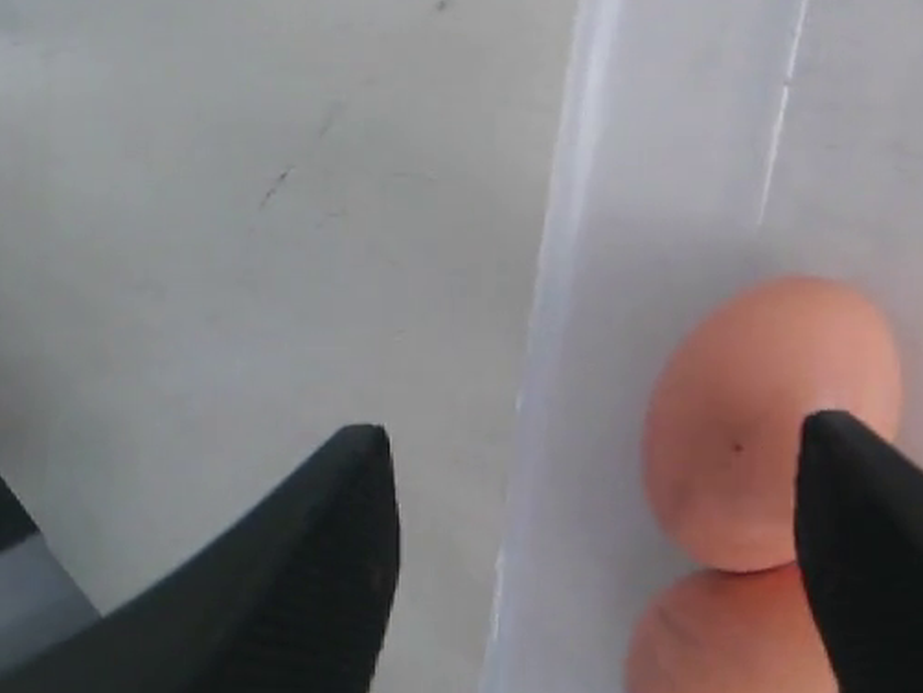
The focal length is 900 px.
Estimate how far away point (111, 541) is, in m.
0.474
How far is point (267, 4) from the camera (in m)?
0.338
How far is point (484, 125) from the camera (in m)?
0.259
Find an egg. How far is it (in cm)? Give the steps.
Pixel: (798, 346)
Edges: (669, 533), (864, 296)
Size in pixels = sqrt((864 - 669)^2 + (533 - 296)^2) = 307 px
Actual size ≈ 5.6 cm
Depth = focal length * actual size / size in pixels = 900 * 5.6 / 307 = 16.4 cm
